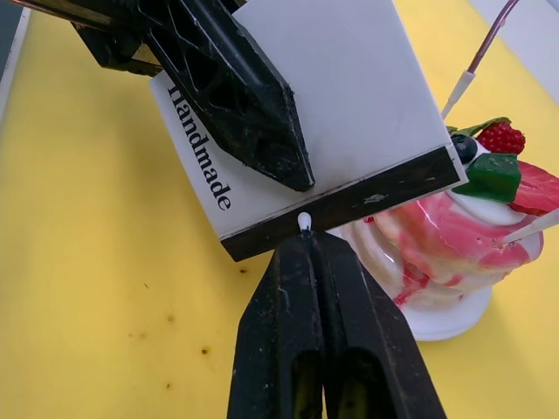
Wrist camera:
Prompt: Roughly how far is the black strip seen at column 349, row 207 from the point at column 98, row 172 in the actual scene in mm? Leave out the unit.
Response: 156

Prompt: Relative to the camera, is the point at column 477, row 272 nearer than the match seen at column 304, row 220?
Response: No

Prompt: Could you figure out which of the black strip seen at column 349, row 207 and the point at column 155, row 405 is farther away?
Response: point at column 155, row 405

